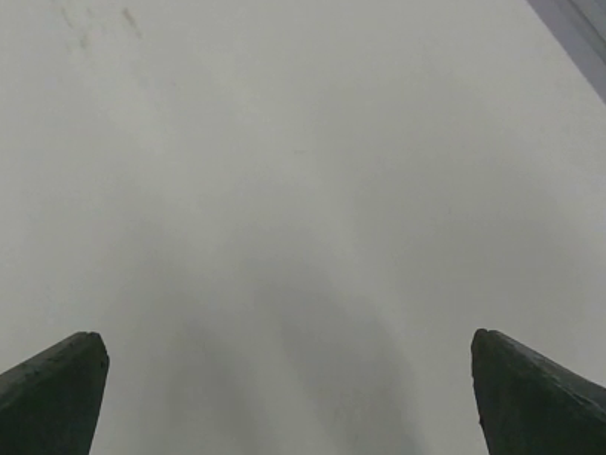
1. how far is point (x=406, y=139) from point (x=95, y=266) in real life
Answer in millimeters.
Roughly 118 mm.
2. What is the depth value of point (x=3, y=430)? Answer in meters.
The depth is 0.095 m.
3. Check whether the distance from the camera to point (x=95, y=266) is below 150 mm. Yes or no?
no
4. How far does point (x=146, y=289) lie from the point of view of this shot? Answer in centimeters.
Around 20.5 cm.
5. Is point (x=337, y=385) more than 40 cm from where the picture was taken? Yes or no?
no
